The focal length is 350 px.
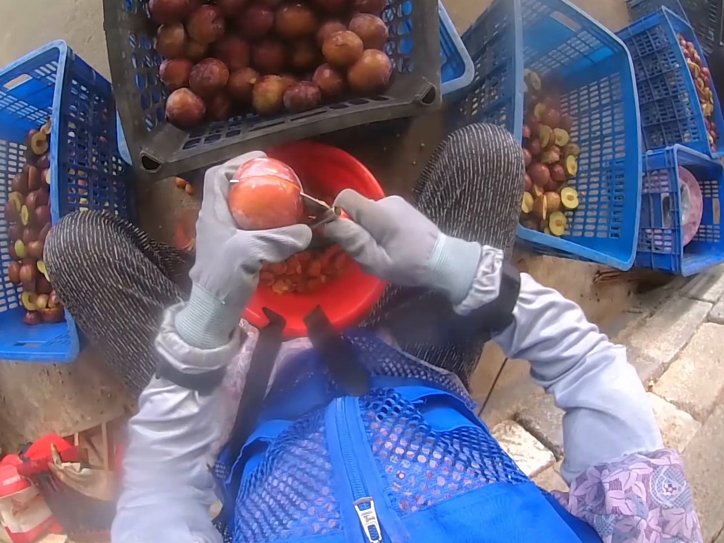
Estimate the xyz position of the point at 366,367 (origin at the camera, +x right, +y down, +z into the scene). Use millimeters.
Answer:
(6, 101, 357)

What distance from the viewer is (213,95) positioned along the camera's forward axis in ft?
1.310

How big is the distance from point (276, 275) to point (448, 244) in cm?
40.7

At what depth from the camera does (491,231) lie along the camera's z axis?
0.337 meters

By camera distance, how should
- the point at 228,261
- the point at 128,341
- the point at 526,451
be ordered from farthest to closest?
the point at 526,451
the point at 128,341
the point at 228,261

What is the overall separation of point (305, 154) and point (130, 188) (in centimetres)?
43.6

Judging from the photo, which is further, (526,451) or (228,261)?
(526,451)

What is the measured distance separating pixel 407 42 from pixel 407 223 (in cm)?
26.5

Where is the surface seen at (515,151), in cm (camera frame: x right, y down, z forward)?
(16.4, -12.3, 32.2)

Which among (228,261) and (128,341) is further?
(128,341)

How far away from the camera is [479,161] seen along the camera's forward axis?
0.324m

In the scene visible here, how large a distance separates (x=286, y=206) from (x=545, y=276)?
33.58 inches

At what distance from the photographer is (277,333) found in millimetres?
440

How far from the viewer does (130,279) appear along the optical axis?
0.283m

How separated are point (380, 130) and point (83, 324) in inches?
27.03

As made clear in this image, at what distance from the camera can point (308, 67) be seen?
1.470 feet

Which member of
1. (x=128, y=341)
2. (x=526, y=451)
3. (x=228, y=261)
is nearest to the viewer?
(x=228, y=261)

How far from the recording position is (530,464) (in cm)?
54.2

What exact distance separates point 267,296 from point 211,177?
39.9cm

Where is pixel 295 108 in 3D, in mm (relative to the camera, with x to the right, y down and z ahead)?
(-83, -210, 405)

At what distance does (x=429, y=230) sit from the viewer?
0.289 metres

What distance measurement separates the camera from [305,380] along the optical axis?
361 mm
